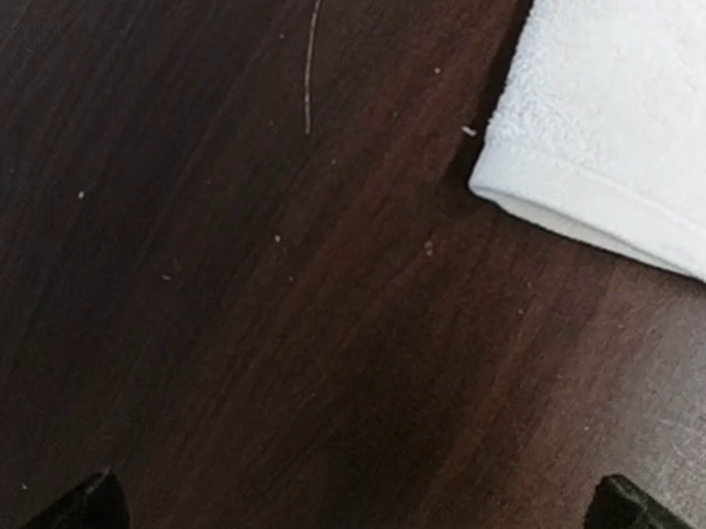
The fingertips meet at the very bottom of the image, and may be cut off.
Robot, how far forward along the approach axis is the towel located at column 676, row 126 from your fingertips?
84 mm

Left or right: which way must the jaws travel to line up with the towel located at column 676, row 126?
Right

